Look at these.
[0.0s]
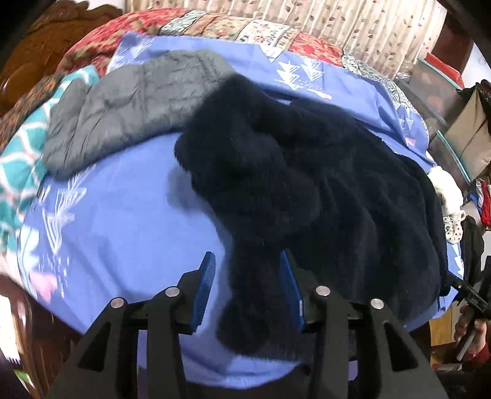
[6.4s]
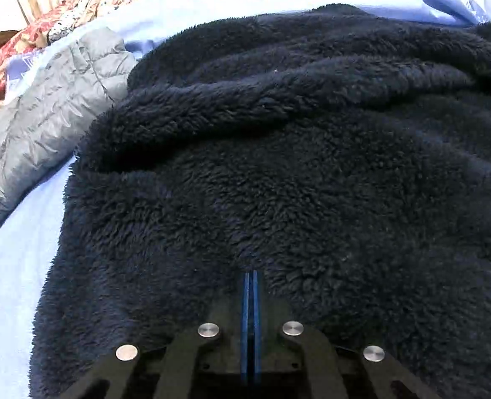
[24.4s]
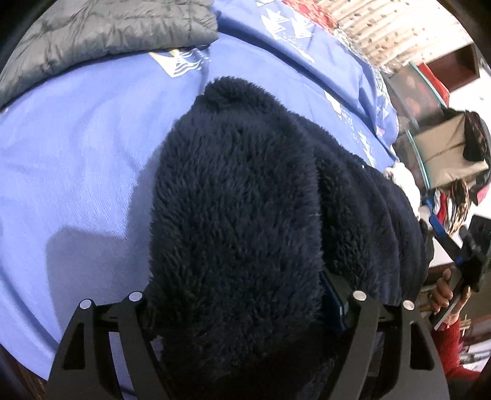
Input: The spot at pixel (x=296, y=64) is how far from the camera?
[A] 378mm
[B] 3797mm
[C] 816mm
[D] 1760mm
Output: A
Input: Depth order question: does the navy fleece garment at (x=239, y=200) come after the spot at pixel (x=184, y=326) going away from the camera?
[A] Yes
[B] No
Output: A
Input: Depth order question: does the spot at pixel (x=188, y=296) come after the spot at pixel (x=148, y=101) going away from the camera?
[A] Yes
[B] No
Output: B
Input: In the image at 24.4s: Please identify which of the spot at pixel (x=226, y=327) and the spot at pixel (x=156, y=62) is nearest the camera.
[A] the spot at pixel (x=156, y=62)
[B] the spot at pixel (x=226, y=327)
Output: B
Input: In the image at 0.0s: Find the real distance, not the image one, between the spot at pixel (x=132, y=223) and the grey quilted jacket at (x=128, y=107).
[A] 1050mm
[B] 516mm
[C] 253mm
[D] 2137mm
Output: C
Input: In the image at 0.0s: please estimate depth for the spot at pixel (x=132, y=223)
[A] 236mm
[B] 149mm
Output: A
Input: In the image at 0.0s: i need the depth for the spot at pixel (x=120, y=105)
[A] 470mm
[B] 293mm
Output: B
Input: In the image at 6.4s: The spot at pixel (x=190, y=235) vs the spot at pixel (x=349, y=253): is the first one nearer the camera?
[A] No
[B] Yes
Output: A
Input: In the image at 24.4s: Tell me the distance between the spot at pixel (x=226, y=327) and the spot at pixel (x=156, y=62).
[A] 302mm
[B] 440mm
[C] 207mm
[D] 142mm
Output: A
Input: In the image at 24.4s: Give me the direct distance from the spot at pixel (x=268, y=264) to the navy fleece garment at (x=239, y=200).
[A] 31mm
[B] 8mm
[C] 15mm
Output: A
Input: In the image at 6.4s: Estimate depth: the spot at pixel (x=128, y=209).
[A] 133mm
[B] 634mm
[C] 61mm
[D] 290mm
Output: A
